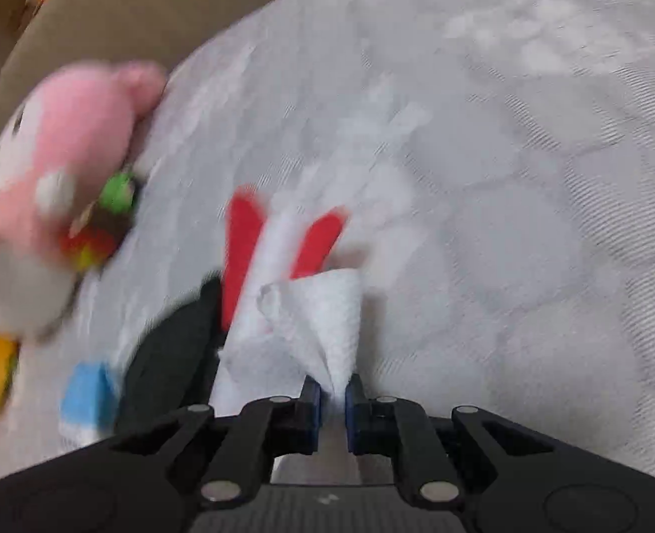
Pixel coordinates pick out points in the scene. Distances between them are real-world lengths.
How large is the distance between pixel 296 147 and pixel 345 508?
26.8 cm

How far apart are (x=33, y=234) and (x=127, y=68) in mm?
295

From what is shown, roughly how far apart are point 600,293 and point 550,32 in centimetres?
21.0

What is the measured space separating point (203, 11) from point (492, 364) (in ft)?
2.315

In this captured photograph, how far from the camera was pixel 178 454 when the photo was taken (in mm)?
64

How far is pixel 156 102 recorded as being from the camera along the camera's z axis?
1.704ft

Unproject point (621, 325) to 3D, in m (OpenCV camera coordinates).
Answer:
(0.129, 0.022, 0.124)

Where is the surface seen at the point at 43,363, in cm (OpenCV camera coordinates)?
(-39.7, 12.4, 39.6)

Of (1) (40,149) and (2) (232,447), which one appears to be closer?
(2) (232,447)

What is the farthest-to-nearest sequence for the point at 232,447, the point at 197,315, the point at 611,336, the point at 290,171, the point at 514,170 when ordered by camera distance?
the point at 290,171, the point at 197,315, the point at 514,170, the point at 611,336, the point at 232,447

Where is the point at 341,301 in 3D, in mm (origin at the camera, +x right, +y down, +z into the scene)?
(5, 13, 146)

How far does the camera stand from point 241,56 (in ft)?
1.445

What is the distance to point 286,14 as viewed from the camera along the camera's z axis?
1.466 ft

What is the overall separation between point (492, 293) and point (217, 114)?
1.165ft

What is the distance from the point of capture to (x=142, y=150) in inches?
18.56

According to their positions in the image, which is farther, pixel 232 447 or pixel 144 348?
pixel 144 348

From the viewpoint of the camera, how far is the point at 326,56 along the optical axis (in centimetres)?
32.9

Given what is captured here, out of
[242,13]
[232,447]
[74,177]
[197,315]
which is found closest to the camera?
[232,447]

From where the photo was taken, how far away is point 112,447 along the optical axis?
63 mm

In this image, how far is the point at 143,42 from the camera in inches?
22.13

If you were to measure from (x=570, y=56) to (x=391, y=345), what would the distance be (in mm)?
233

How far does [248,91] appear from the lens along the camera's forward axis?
37.7cm

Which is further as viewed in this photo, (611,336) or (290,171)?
(290,171)
